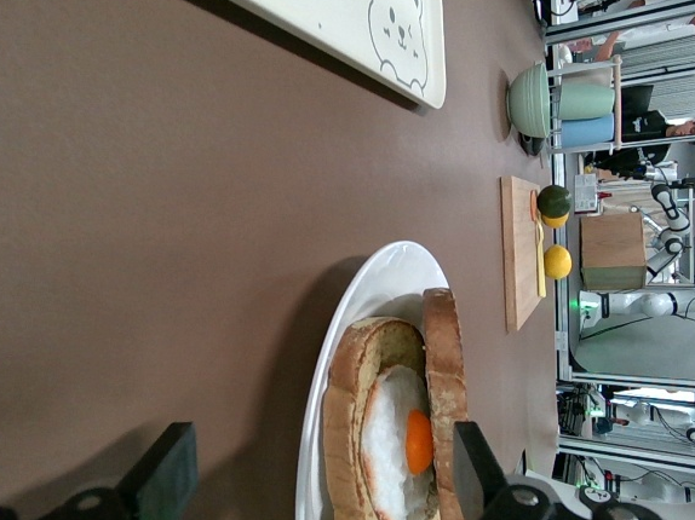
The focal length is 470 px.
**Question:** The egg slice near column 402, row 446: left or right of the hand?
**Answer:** right

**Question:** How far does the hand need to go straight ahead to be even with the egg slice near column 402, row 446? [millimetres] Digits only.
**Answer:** 87

